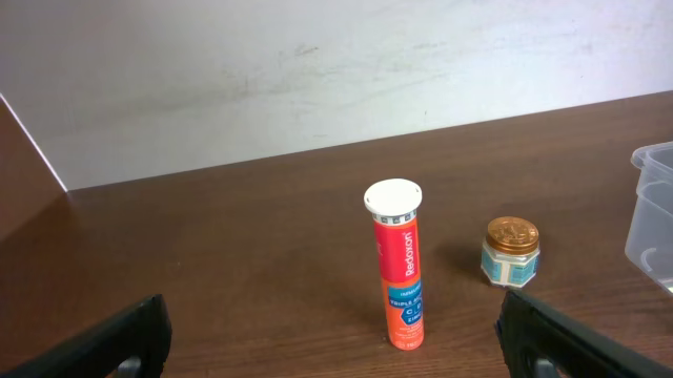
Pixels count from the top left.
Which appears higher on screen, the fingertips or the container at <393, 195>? In the picture, the container at <393, 195> appears higher than the fingertips.
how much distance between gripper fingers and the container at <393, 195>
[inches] About 4.5 inches straight-line.
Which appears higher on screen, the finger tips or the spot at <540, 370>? The finger tips are higher in the image.
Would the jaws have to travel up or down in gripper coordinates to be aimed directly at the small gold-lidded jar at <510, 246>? It's down.
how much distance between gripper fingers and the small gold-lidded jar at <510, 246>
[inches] About 8.8 inches straight-line.
